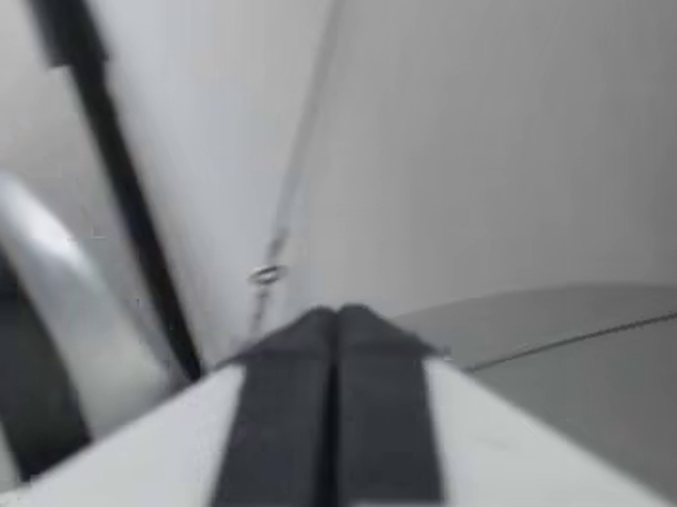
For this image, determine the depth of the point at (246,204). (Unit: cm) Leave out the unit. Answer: 66.1
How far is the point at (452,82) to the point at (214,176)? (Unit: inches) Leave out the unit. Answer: 10.0
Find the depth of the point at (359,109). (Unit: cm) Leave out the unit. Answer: 51.8
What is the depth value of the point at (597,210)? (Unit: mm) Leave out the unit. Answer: 412
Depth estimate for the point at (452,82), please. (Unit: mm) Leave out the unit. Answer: 454
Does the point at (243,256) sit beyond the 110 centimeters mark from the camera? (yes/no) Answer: No.
